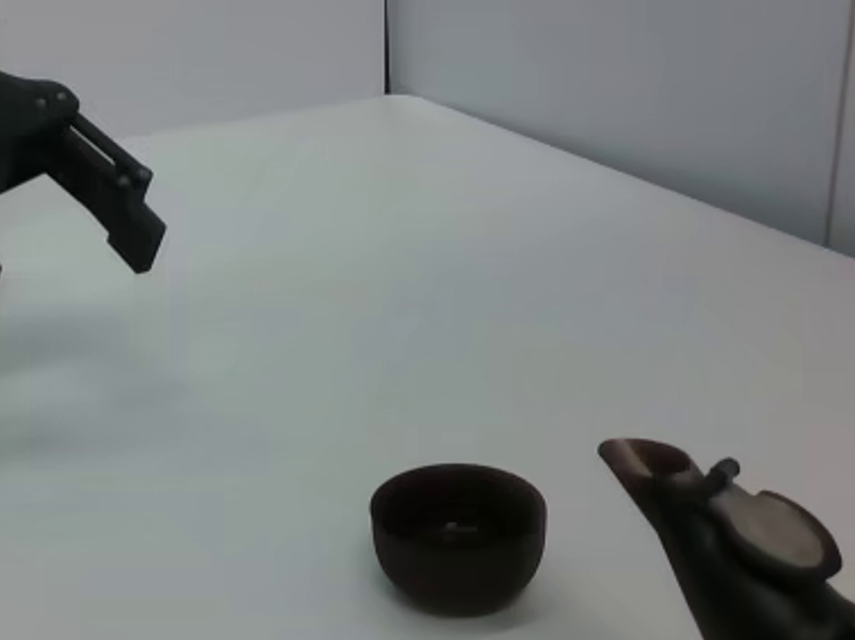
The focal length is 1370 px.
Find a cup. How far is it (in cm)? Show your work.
Pixel: (460, 534)
Edges: (372, 540), (543, 540)
Size in the image = 543 - 372 = 171 px
True size ≈ 4.8 cm
Distance from the camera = focal length · true size / size in the image = 1370 · 4.8 / 171 = 38.5 cm
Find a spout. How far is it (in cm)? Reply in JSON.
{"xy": [700, 537], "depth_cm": 29.9}
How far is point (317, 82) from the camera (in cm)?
95.0
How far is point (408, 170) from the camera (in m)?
0.810
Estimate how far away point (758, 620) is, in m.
0.285
